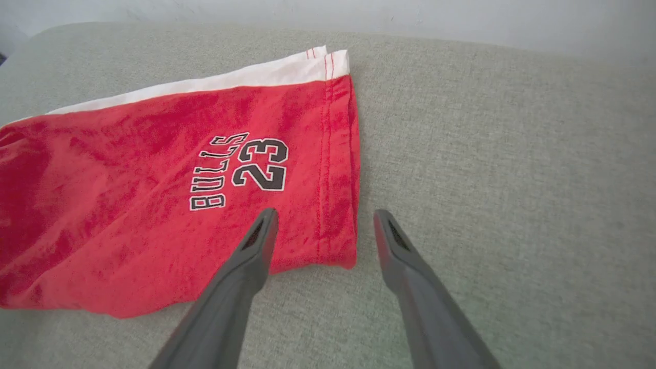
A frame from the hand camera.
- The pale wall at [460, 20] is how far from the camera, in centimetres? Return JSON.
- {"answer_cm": 29.0}
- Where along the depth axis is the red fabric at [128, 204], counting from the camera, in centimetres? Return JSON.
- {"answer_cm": 17.0}
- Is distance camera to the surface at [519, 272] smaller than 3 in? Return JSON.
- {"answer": false}
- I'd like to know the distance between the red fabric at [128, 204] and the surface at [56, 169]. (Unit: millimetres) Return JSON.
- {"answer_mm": 77}
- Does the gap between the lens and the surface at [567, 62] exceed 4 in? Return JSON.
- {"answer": true}
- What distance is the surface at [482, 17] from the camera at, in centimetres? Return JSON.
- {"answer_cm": 27.9}
